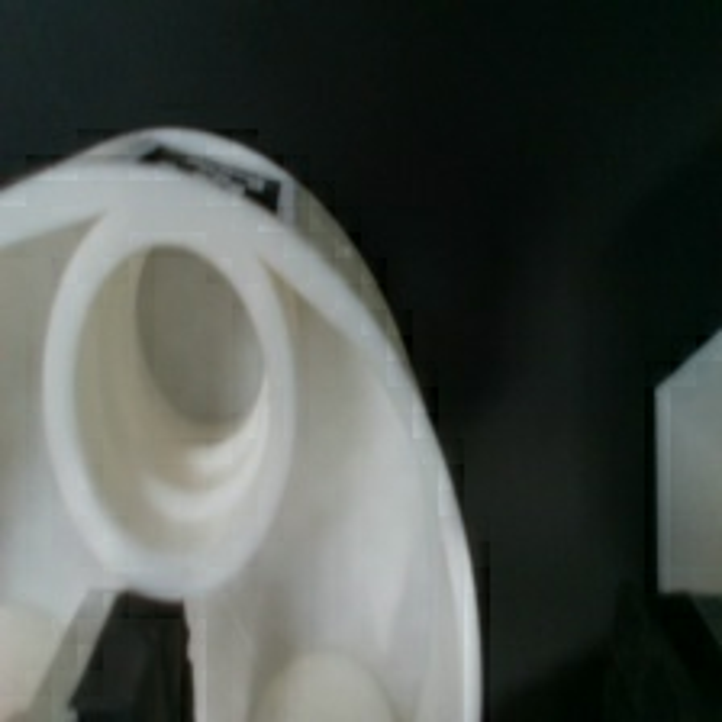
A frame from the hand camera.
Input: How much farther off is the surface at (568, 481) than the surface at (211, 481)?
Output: 0.033 metres.
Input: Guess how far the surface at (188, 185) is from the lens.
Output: 0.064 metres.
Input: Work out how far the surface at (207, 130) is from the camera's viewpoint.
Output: 0.093 metres.
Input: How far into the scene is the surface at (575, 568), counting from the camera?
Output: 0.119 metres.
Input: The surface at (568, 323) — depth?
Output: 0.108 metres.
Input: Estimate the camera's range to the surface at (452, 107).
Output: 0.098 metres.
